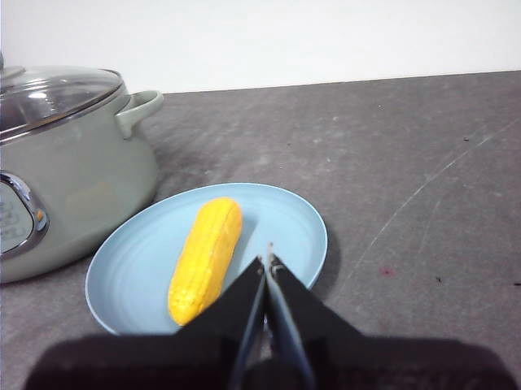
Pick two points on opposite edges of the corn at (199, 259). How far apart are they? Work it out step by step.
True size ≈ 3.9 cm
Edge pixels: (180, 253), (226, 269)
Size in pixels = √((226 - 180)² + (269 - 253)²) = 49 px
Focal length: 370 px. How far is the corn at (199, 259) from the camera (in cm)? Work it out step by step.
Distance from the camera = focal length · true size / size in pixels = 370 · 3.9 / 49 = 29.4 cm
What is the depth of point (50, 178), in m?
0.299
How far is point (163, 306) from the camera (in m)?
0.290
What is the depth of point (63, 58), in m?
0.878
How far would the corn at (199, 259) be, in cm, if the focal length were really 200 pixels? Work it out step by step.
Distance from the camera = focal length · true size / size in pixels = 200 · 3.9 / 49 = 15.9 cm
